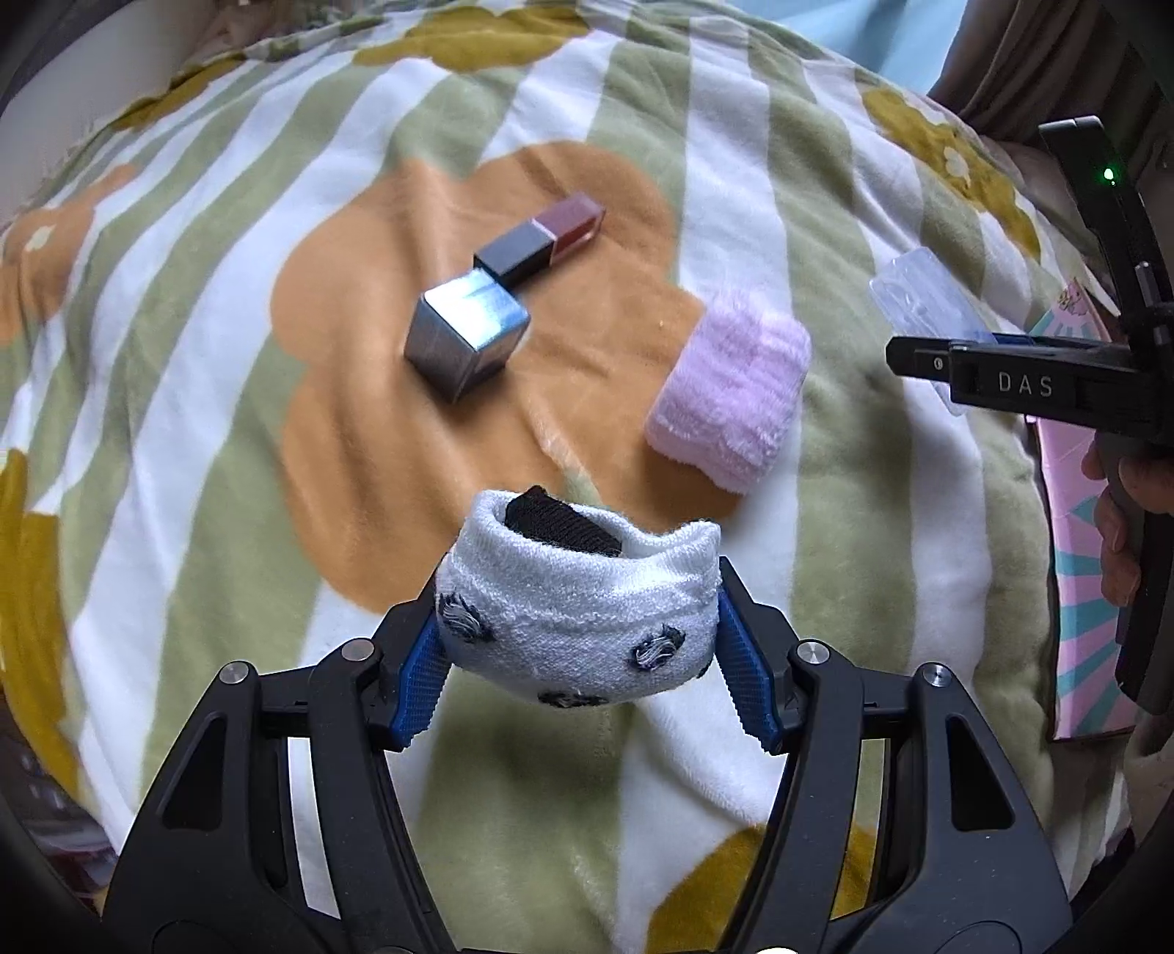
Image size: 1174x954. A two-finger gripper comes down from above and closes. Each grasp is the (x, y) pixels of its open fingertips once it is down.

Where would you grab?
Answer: [[422, 285], [539, 394]]

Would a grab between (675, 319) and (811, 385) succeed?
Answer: Yes

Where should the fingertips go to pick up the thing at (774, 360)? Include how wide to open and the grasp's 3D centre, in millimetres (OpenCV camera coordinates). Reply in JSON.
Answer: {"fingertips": [[652, 354], [798, 437]], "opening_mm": 73, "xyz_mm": [59, -23, 185]}

